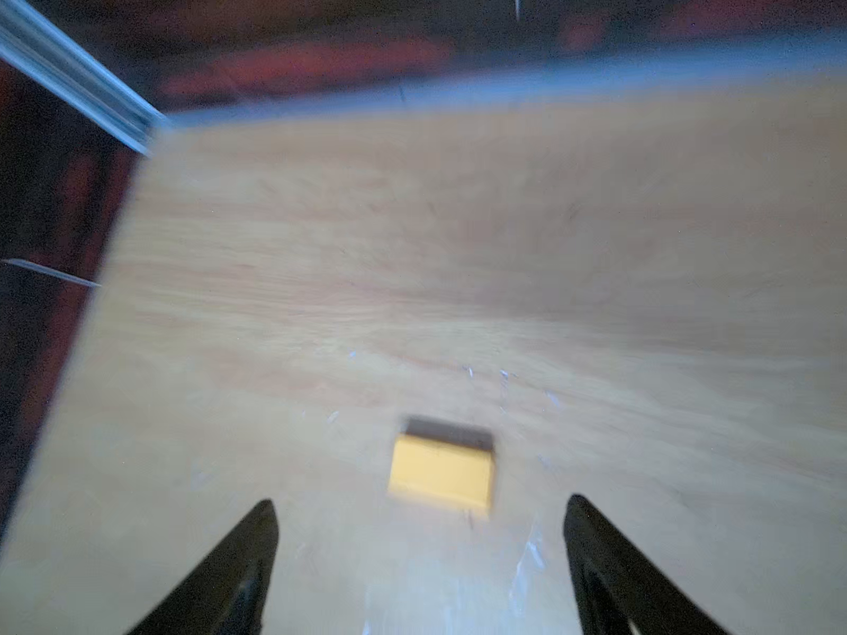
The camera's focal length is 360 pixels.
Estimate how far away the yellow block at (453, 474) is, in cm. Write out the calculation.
Real size ~ 6.3 cm
Opposite edges: (392, 462), (492, 483)
Size in pixels = sqrt((492 - 392)**2 + (483 - 462)**2) = 102 px
Distance from the camera = focal length * real size / size in pixels = 360 * 6.3 / 102 = 22.2 cm
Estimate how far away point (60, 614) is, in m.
0.293
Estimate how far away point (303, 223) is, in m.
0.329
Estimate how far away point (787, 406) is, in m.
0.191
